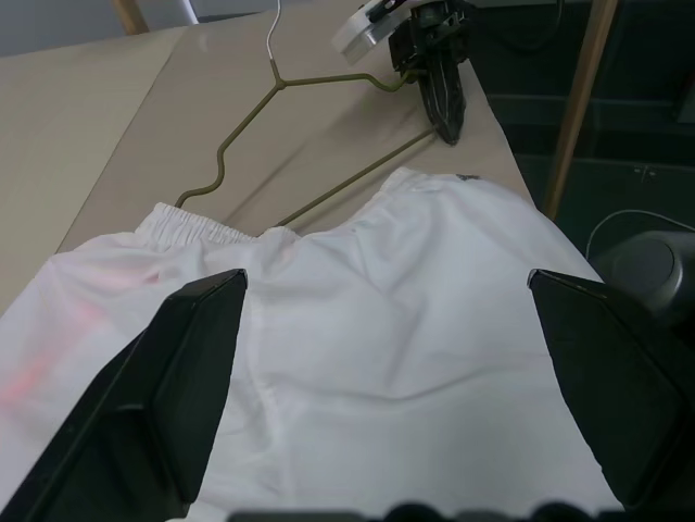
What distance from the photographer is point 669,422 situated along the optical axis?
61 mm

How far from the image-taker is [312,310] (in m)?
0.248

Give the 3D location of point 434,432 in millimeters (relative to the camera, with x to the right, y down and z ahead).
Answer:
(42, 79, 200)

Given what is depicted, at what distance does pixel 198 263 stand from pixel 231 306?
0.622 ft

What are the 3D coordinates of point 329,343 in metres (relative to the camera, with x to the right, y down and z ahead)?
(-0.009, 0.043, 0.235)

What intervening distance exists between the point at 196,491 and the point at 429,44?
0.345 metres

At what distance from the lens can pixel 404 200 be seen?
0.302 meters

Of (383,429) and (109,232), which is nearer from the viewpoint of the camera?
(383,429)

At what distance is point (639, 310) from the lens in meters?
0.074

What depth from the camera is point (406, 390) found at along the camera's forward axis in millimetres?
215

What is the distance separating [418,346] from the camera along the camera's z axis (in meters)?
0.231

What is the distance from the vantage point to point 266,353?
234 mm

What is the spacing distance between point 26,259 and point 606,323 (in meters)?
0.409

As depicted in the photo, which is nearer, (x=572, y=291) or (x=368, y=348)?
(x=572, y=291)

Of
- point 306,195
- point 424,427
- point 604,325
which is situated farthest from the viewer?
point 306,195

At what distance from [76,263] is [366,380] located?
212mm

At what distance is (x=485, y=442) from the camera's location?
19.4 centimetres

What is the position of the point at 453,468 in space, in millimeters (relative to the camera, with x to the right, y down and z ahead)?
(48, 90, 189)

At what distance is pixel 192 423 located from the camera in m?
0.071

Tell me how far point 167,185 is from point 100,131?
16.3 cm

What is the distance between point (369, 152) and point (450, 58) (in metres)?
0.098

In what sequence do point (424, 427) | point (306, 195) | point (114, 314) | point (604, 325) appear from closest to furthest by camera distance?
point (604, 325), point (424, 427), point (114, 314), point (306, 195)

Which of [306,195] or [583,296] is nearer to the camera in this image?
[583,296]
